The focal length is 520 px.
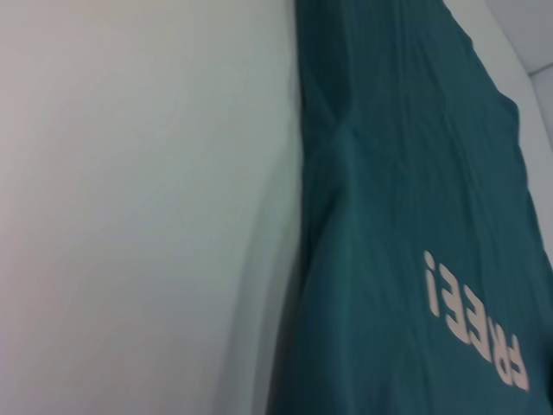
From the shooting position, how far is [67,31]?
0.185 metres

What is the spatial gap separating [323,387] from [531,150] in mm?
797

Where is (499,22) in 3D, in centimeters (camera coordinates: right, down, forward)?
(45.3, -37.4, 105.0)

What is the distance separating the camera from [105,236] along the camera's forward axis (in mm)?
169

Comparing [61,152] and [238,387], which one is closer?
[61,152]

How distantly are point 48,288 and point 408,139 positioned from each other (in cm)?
33.1

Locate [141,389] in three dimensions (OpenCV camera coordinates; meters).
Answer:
(-0.039, 0.054, 0.160)

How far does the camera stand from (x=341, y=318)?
9.18 inches

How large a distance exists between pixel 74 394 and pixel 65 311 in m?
0.023

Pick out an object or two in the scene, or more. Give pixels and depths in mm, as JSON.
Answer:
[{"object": "shirt", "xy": [397, 173], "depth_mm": 378}]

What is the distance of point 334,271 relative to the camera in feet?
0.764

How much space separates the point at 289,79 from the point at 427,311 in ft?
0.552

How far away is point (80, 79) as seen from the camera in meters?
0.183

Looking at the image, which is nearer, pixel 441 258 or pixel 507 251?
pixel 441 258

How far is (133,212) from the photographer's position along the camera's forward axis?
18.1 centimetres

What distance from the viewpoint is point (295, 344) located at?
20.5 cm

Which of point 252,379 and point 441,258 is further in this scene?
point 441,258

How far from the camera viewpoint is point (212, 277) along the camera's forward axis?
0.657ft
